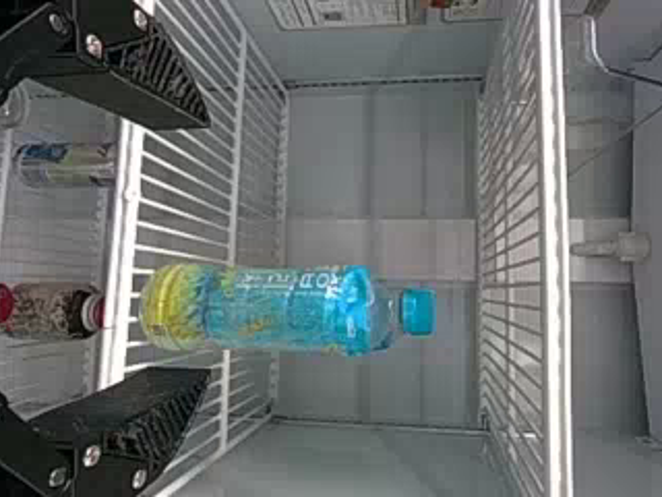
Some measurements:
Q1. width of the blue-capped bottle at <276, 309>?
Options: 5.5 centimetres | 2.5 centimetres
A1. 5.5 centimetres

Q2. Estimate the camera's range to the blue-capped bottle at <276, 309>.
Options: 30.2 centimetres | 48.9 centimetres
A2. 30.2 centimetres

